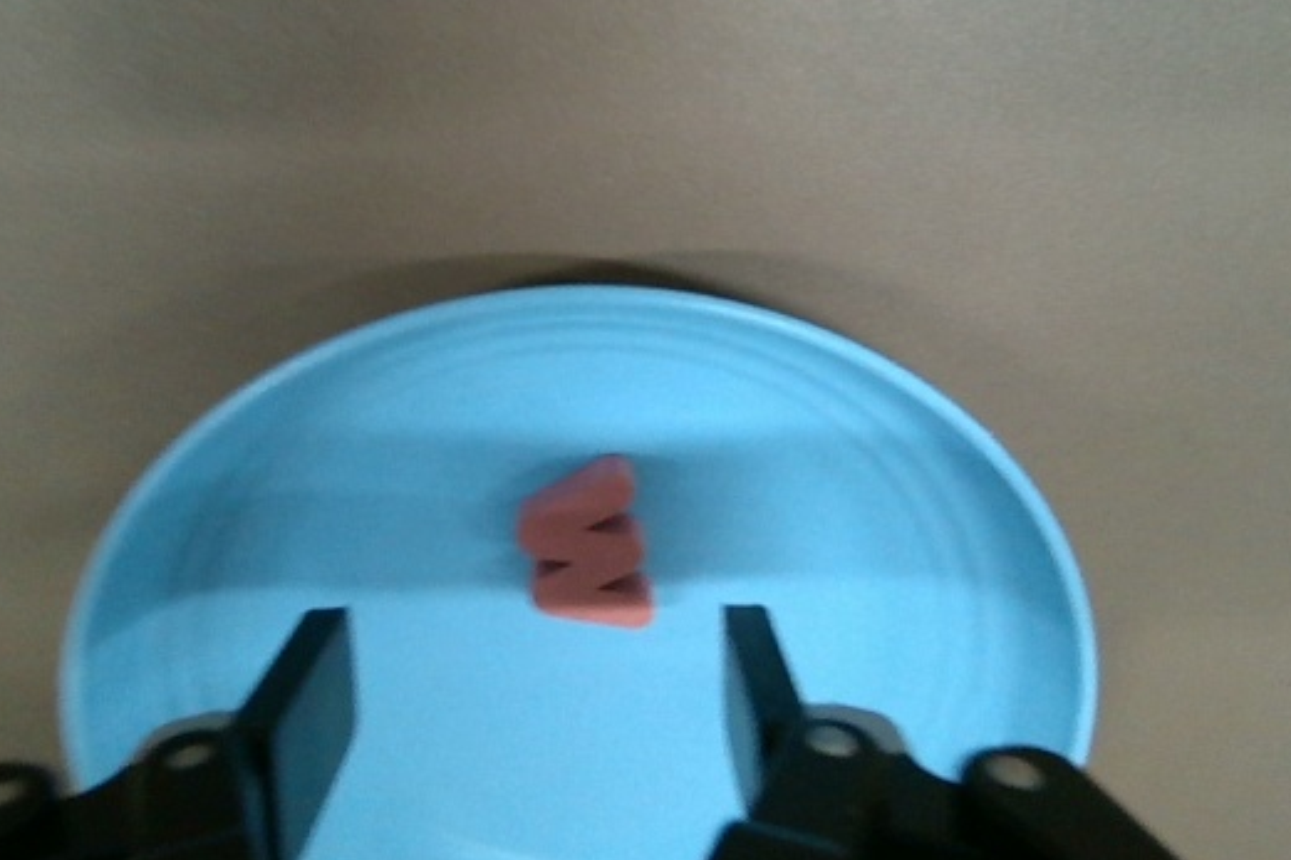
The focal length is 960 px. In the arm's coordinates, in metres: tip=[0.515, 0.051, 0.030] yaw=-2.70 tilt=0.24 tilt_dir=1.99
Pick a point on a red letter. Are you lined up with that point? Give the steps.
Red letter: pixel (588, 541)
Going straight down, the gripper lands at: (543, 561)
Gap right in the picture: about 0.009 m
Gap up in the picture: about 0.005 m
Picture right, in the arm's axes = (cos(yaw), sin(yaw)) = (cos(-2.70), sin(-2.70)) = (-0.904, -0.427)
Picture up, in the arm's axes = (-sin(yaw), cos(yaw)) = (0.427, -0.904)
Move = gap right * picture right + gap up * picture up = 0.009 * (-0.904, -0.427) + 0.005 * (0.427, -0.904) = (-0.006, -0.008) m
Goal = tip + move = (0.515, 0.051) + (-0.006, -0.008) = (0.509, 0.043) m
Length of the move = sqrt((-0.006)^2 + (-0.008)^2) = 0.010 m
Lined up (within 0.02 m)? 0.010 < 0.02, so yes
